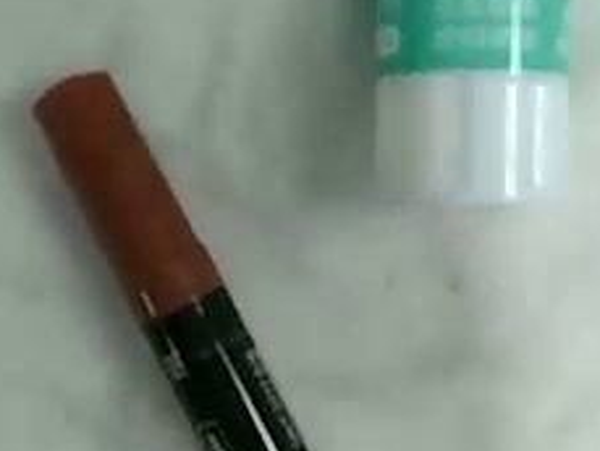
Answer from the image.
How far does the white cap at pixel (472, 140) extend at its longest?
a) 3.0 cm
b) 1.9 cm
b)
need width of the white cap at pixel (472, 140)
Give it in cm.
1.3 cm
How far does the white cap at pixel (472, 140) lie from the point of view of this shot?
a) 17.3 cm
b) 11.7 cm
b)
